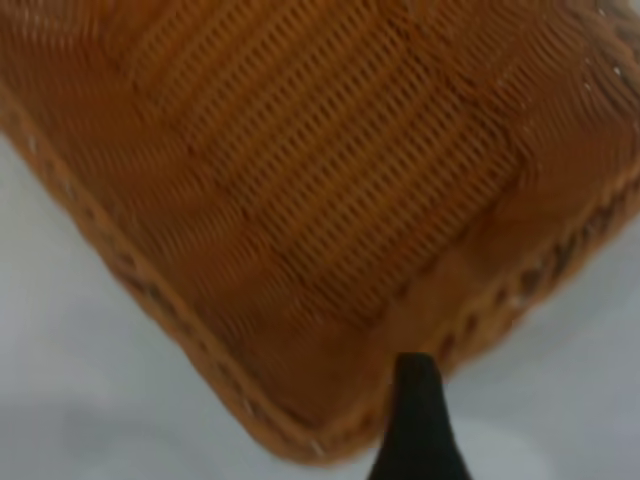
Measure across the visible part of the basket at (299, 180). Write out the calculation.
Real span ≈ 19.7 cm
Edge pixels: (82, 232), (618, 232)
Span in the image = 618 - 82 = 536 px
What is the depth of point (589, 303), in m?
0.287
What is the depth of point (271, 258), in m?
0.307
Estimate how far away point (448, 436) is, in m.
0.095
